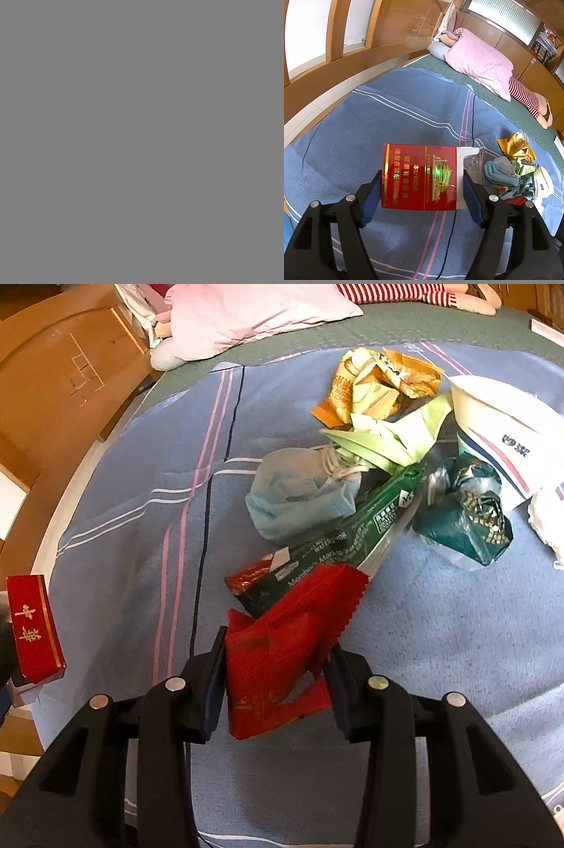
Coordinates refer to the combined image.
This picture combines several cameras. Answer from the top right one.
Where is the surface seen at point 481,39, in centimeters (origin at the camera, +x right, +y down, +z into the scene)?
(42.8, -73.5, 70.1)

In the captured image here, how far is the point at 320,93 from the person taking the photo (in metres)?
0.208

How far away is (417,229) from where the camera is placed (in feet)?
0.525

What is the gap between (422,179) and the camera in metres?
0.102

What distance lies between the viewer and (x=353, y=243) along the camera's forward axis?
0.039 metres

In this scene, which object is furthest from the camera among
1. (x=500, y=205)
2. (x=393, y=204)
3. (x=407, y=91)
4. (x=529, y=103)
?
(x=529, y=103)

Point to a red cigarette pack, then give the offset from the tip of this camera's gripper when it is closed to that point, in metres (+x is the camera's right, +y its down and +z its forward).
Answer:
(420, 176), offset (0.000, -0.004, -0.028)

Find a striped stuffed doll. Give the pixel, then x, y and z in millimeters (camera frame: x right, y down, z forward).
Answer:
(526,97), at (814, -336, 781)

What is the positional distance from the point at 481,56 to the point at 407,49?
466 mm

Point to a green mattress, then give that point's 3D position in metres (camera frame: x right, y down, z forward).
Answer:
(502,101), at (0.451, -0.219, 0.643)

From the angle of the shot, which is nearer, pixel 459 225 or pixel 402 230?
pixel 402 230

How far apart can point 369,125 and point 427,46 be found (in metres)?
0.759

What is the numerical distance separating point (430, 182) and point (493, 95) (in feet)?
2.348

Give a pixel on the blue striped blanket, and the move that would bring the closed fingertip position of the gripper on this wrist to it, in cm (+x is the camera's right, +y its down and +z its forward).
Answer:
[383, 112], offset (-8.6, -9.5, 15.0)

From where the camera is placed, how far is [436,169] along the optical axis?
104mm

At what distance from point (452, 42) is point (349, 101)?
2.569 ft

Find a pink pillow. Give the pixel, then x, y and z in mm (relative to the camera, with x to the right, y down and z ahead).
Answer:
(480,62), at (336, -451, 630)

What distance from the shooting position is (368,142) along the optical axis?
0.224 metres

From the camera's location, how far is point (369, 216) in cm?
7.1

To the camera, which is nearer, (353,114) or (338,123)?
(338,123)

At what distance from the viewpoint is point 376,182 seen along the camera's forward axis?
0.093m

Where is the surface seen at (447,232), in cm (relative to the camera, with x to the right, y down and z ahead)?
(3.7, 14.5, 16.8)
